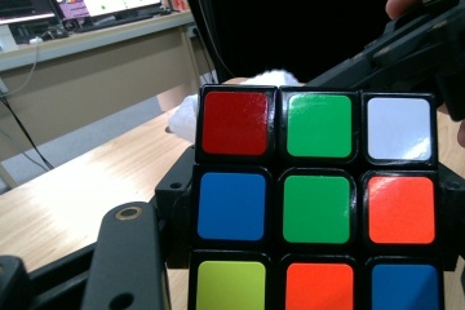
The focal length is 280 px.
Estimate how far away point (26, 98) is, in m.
1.233
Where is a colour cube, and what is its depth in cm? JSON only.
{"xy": [314, 229], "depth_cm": 7.1}
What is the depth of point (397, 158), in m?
0.072
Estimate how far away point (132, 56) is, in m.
1.571
